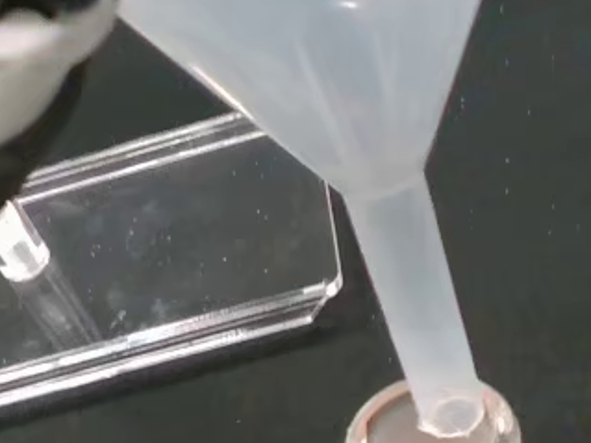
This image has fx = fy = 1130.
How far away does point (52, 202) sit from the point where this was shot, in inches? Around 15.1in
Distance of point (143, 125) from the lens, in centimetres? Around 41.0cm
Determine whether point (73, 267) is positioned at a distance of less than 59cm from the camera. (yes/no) Yes
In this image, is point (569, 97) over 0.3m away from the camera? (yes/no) Yes
